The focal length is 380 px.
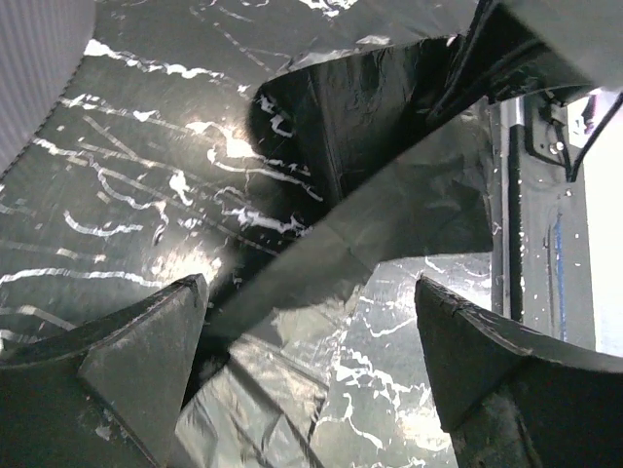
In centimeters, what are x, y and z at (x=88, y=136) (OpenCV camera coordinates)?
(-13.2, -5.9, 22.1)

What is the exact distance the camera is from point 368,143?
24.2cm

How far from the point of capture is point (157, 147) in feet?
0.78

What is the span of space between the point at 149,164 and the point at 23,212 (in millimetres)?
70

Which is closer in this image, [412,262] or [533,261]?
[412,262]

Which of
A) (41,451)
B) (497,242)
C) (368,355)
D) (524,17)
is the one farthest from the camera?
(497,242)

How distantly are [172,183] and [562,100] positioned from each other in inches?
17.18

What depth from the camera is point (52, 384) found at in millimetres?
61

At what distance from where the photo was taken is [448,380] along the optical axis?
106mm

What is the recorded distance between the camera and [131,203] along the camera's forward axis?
0.23 metres

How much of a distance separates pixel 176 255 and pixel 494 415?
19.8cm

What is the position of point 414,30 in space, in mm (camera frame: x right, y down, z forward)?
(97, -198, 362)

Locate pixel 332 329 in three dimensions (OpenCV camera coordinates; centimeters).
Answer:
(1.4, 6.6, 27.4)

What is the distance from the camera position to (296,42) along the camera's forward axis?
0.976ft

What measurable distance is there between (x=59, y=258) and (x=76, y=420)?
16.9 cm

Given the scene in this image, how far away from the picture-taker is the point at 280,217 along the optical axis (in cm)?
26.9

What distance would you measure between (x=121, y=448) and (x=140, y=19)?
257 mm

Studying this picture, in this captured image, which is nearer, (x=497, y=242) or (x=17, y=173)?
(x=17, y=173)

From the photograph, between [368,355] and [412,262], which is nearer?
[368,355]

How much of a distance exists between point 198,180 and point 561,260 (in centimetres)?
38.4

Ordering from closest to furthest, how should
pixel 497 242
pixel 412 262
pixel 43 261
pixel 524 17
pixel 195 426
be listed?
1. pixel 524 17
2. pixel 43 261
3. pixel 195 426
4. pixel 412 262
5. pixel 497 242

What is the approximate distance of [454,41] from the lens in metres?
0.22

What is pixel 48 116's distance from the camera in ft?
0.70
